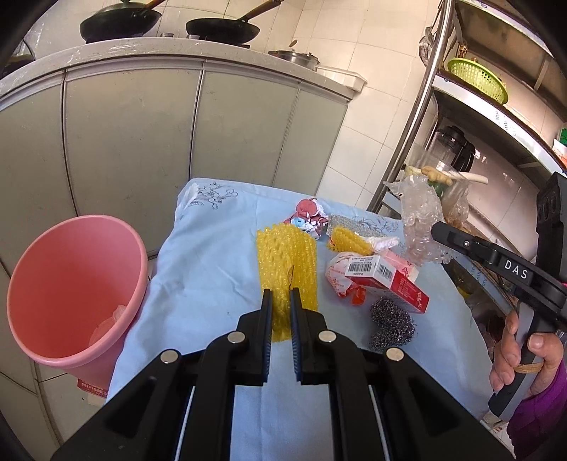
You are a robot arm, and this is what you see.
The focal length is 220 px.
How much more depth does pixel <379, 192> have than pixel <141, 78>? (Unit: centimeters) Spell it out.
Twenty-four centimetres
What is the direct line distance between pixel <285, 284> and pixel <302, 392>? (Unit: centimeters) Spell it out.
Twelve centimetres
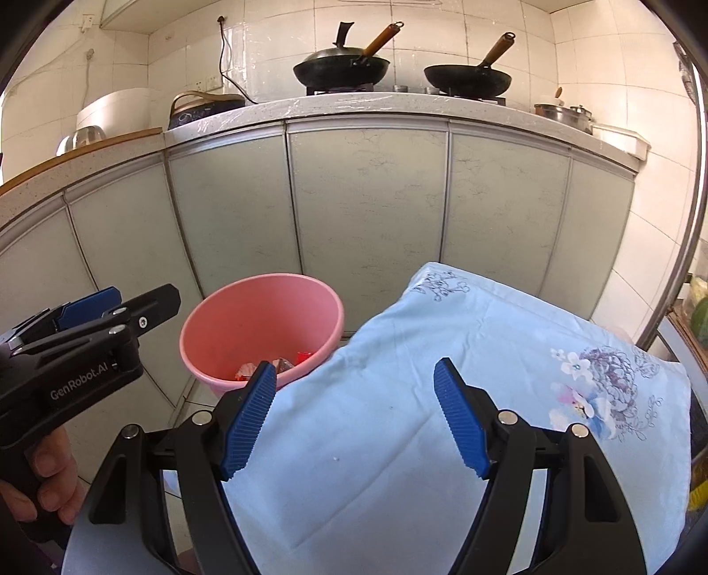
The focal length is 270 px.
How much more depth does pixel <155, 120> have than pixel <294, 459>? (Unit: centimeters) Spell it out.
Forty-five centimetres
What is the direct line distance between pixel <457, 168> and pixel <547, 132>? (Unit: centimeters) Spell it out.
Thirty centimetres
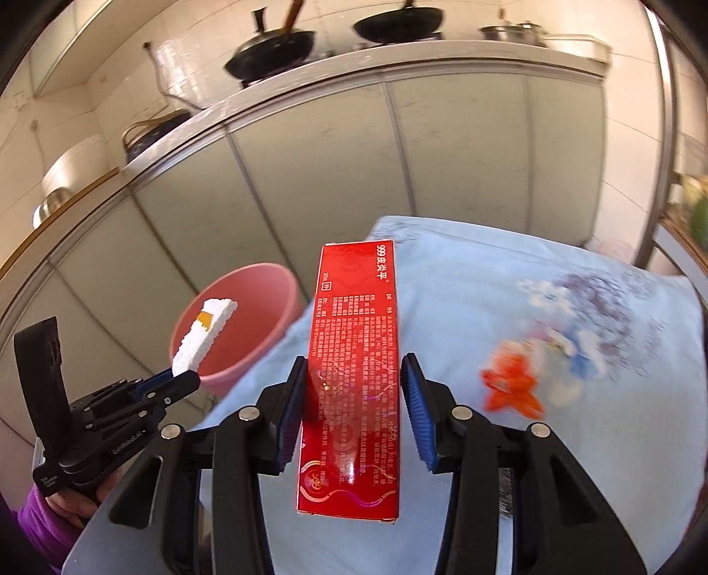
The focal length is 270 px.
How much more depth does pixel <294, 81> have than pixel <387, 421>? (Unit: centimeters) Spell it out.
Thirty-seven centimetres
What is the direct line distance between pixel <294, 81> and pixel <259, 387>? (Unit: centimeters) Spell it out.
Sixty-one centimetres
